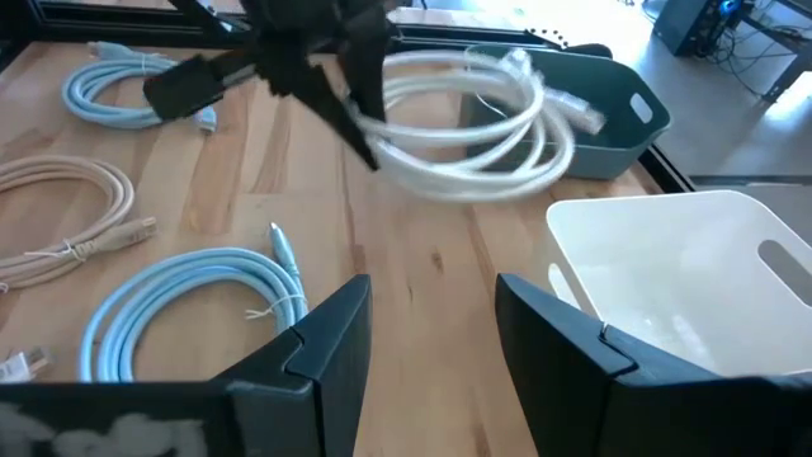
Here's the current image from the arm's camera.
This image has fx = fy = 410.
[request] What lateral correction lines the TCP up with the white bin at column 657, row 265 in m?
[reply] right by 0.220
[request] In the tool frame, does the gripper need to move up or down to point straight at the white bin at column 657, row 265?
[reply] down
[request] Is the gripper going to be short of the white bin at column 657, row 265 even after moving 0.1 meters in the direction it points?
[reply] Yes
